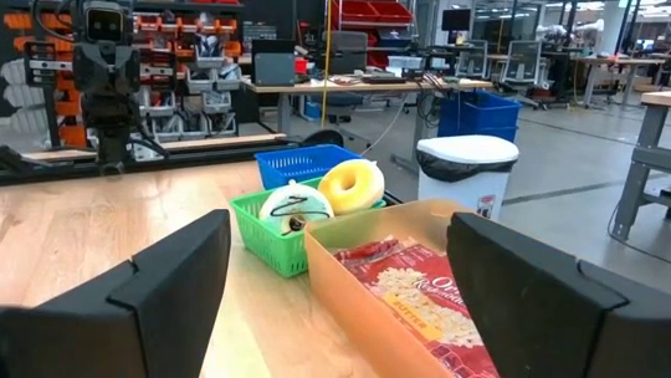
The lateral shift required before the jaws line up with the yellow donut is 5.4 cm right.
The red popcorn packet near column 408, row 276 is positioned to the gripper's right.
In the end effector frame, the vertical misalignment between the approach axis and the red popcorn packet near column 408, row 276 is 17.7 cm down.
The yellow donut sits 48.5 cm from the camera.
In the gripper's forward direction, the gap from the tips to the red popcorn packet near column 408, row 276 measures 21.1 cm.
